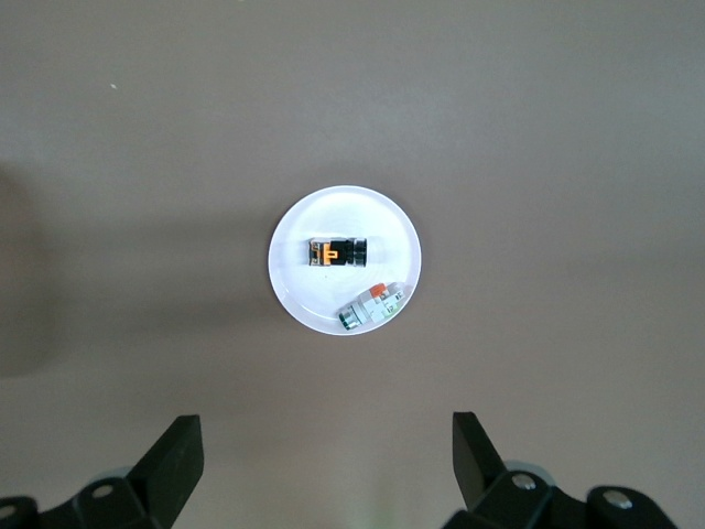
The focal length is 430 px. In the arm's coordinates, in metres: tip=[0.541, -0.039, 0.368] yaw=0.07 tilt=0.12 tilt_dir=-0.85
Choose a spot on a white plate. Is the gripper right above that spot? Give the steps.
White plate: pixel (314, 292)
Going straight down, the gripper lands at: (321, 257)
Error right in the image ≈ -0.009 m
Error up in the image ≈ -0.052 m
Image right, in the arm's axes = (cos(yaw), sin(yaw)) = (cos(0.07), sin(0.07)) = (0.998, 0.070)
Image up, in the arm's axes = (-sin(yaw), cos(yaw)) = (-0.070, 0.998)
Move = error right * image right + error up * image up = -0.009 * (0.998, 0.070) + (-0.052) * (-0.070, 0.998) = (-0.005, -0.053) m
Target = tip + move = (0.541, -0.039) + (-0.005, -0.053) = (0.536, -0.092) m
Distance to move = sqrt((-0.005)^2 + (-0.053)^2) = 0.053 m
Lined up (within 0.02 m)? 0.053 >= 0.02, so no
